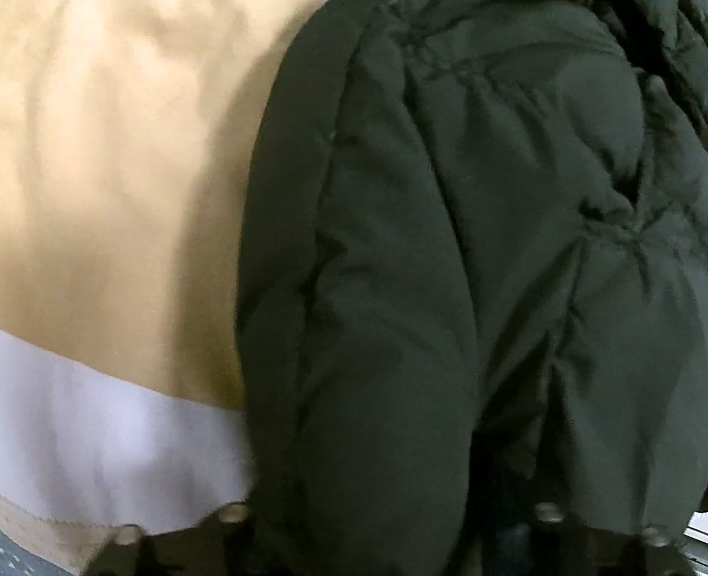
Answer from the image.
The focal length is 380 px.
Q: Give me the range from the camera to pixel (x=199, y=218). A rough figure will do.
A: Around 12 cm.
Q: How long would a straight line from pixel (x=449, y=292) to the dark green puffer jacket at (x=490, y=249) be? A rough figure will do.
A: Around 3 cm.
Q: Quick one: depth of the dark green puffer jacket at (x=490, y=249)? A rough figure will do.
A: Around 11 cm.
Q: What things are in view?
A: A dark puffy garment, a tan fabric item with a pale lavender band, and dark gripper parts along the bottom edge.
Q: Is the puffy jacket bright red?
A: No, the puffy jacket is a very dark green, almost black.
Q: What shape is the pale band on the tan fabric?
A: A wide, slightly curved strip
